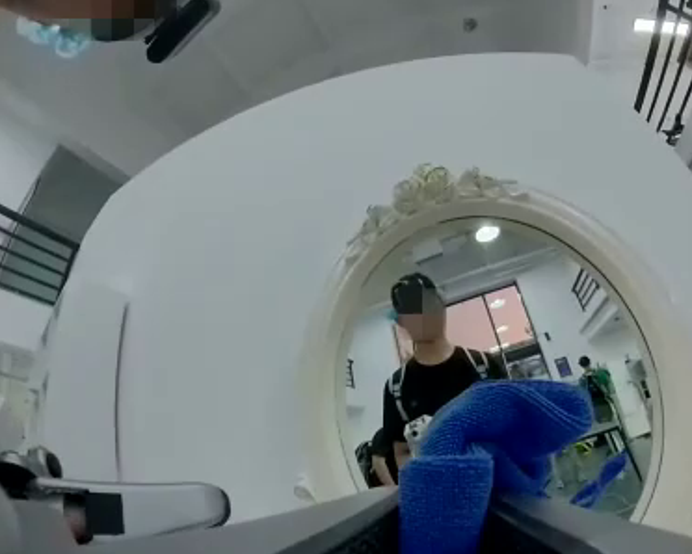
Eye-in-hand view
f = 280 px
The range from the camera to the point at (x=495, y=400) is 0.079 m.
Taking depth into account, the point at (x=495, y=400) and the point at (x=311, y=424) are 0.364 m apart.
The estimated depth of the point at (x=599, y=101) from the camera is 0.444 m.
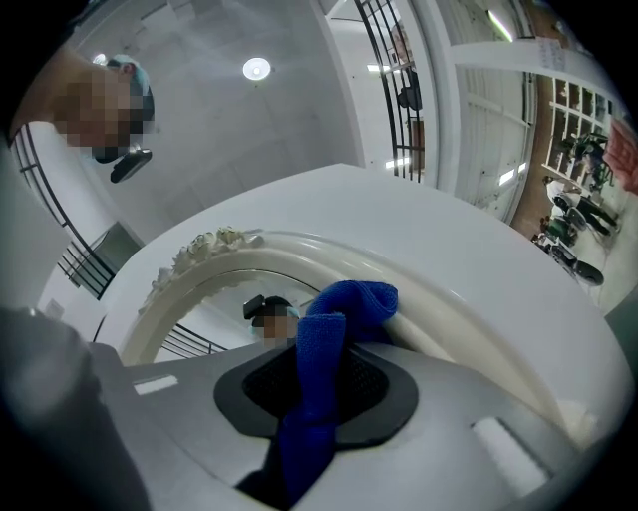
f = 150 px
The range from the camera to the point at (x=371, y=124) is 2.782 m.
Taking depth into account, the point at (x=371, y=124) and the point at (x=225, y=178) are 3.623 m apart.
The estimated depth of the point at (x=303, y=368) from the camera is 0.077 m.
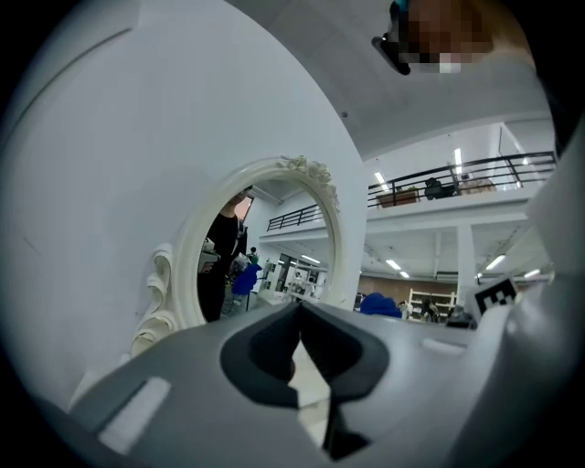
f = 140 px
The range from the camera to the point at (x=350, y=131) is 3.331 m.
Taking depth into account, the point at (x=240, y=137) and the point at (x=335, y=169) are 0.453 m apart.
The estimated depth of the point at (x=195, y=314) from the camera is 0.219 m.
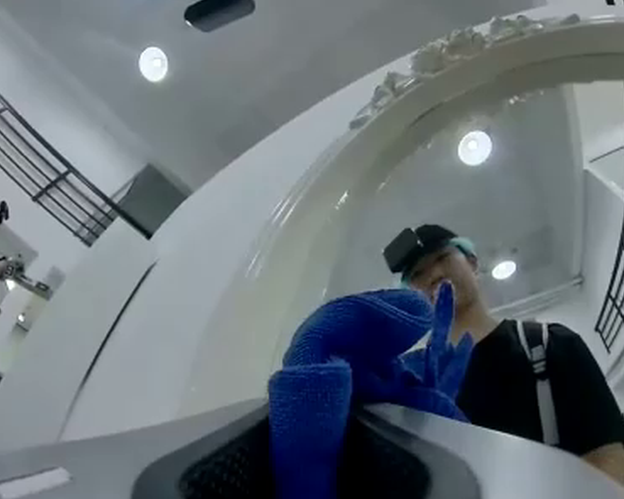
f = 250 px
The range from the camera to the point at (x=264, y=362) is 0.156 m.
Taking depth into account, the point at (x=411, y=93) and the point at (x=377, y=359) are 0.292 m apart.
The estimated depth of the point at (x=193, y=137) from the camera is 3.945 m.
